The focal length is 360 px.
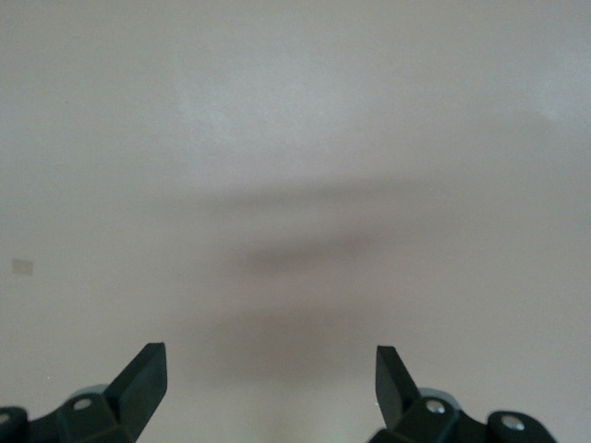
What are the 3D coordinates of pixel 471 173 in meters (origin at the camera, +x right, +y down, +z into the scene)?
(0.269, -0.076, 0.551)

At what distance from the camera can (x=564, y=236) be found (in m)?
0.579

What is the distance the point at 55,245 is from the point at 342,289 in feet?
1.470

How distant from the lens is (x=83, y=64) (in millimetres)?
492

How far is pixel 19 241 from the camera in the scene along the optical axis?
21.11 inches

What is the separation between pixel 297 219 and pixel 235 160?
0.420 feet

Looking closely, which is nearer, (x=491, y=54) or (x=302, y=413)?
(x=491, y=54)

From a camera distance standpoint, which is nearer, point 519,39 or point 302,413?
point 519,39

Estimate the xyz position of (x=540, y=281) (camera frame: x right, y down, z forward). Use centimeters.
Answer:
(40.6, 9.7, 59.3)

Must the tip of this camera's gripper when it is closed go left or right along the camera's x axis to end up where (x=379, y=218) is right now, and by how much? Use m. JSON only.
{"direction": "right", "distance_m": 0.137}

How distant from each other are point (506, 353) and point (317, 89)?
21.51 inches

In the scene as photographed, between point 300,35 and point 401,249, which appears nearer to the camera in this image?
point 300,35

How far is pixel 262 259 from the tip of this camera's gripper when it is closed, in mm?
399

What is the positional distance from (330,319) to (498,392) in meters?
0.339

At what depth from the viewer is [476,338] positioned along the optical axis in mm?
607

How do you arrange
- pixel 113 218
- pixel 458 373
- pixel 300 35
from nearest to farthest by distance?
1. pixel 300 35
2. pixel 113 218
3. pixel 458 373

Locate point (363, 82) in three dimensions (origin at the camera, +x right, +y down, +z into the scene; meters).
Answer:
(0.095, -0.203, 0.516)

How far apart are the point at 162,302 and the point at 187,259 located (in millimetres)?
83

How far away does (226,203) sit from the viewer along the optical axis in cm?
54.0

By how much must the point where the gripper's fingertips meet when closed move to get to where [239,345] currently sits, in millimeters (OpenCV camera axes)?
(-85, 143, 424)

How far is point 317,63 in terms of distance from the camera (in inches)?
19.97

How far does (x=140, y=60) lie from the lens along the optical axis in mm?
495

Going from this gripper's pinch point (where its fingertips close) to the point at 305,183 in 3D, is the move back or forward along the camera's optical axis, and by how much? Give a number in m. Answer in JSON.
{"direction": "forward", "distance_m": 0.376}

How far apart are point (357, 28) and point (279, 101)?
151mm

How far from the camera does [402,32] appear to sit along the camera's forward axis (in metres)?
0.505

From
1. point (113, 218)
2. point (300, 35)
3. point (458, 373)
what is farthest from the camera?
point (458, 373)

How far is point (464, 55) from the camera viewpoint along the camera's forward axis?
51.5 cm
